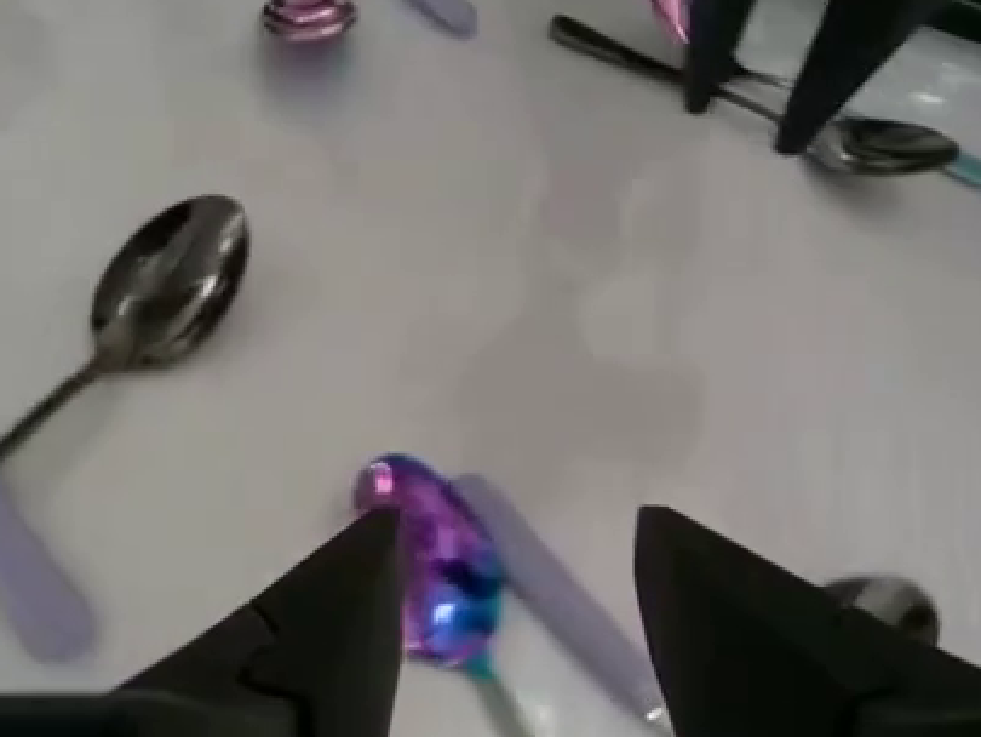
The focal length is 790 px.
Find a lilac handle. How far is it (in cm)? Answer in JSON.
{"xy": [565, 607], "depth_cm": 25.5}
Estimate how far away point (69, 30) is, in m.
0.341
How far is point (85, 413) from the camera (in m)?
0.256
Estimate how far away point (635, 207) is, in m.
0.352
